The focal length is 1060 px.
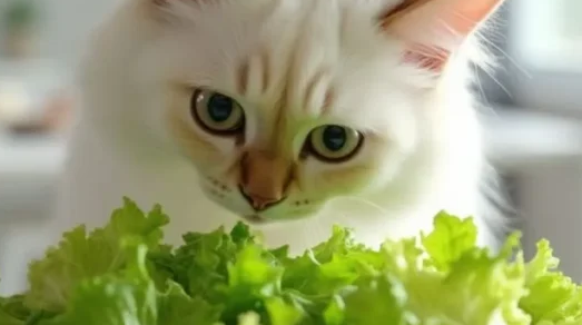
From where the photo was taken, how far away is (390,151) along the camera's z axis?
0.85 metres

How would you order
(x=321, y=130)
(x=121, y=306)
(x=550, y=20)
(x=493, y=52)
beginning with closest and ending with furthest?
(x=121, y=306)
(x=321, y=130)
(x=493, y=52)
(x=550, y=20)

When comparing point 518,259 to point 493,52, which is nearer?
point 518,259

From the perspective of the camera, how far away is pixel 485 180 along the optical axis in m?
1.15

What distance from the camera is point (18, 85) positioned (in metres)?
3.35

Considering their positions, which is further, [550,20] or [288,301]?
[550,20]

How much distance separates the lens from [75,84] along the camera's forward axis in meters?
1.11

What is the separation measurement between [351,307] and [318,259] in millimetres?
116

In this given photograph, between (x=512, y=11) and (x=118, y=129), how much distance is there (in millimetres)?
3252

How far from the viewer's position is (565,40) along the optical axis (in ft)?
12.8

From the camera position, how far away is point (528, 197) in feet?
10.2

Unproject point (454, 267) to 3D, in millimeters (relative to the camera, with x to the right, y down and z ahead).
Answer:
(77, 50, 500)

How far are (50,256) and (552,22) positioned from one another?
3.64 m

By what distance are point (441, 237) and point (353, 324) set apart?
0.08m

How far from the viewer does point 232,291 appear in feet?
1.70

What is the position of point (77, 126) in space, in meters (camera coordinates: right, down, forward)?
(-0.23, -0.04, 1.12)

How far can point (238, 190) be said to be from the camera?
81 cm

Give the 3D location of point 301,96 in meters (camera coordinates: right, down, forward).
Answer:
(0.01, -0.05, 0.77)

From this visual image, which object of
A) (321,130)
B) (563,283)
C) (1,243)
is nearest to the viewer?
(563,283)

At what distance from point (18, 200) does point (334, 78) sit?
3.65m

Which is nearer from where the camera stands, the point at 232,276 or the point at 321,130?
the point at 232,276

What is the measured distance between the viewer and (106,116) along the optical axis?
935 millimetres
